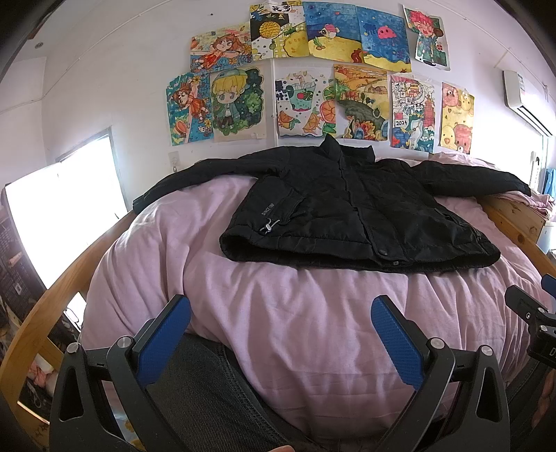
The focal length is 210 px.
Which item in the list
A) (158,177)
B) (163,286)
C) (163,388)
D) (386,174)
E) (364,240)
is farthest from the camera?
(158,177)

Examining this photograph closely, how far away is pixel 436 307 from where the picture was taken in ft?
0.688

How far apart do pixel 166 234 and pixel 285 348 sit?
227mm

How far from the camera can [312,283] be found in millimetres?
253

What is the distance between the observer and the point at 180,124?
2.900 ft

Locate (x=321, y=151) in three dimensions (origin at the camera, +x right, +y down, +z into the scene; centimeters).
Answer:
(15.9, -31.3, 75.3)

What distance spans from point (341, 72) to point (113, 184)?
1.482m

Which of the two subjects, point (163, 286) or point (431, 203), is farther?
point (431, 203)

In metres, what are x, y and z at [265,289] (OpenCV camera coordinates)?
(-0.016, 0.064, 0.240)

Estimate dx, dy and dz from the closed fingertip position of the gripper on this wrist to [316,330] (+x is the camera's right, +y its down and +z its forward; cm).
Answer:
(4.0, 6.9, 7.8)

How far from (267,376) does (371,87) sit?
1.066 metres

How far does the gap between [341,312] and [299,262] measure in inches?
3.39

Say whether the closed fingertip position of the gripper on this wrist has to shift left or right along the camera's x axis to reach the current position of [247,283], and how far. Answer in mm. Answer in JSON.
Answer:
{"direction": "left", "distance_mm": 38}

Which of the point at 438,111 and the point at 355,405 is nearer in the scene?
the point at 355,405

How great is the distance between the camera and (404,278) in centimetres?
25.6

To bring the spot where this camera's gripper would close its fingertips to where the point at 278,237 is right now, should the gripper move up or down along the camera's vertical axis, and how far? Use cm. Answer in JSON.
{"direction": "up", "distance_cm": 2.9}

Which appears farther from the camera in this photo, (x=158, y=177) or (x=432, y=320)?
(x=158, y=177)

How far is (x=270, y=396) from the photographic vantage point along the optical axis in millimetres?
180

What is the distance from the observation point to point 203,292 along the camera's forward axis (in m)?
0.233

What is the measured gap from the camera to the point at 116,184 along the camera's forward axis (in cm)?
108.2

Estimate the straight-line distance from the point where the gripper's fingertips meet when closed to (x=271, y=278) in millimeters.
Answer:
123

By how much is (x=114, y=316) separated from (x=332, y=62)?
3.581ft

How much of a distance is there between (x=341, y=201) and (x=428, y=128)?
0.808m

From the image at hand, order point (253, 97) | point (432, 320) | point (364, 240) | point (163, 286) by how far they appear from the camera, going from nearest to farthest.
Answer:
1. point (432, 320)
2. point (163, 286)
3. point (364, 240)
4. point (253, 97)

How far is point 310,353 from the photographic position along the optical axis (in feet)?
0.634

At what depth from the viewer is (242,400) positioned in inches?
6.00

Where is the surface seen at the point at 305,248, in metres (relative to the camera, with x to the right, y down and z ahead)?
(0.034, 0.019, 0.274)
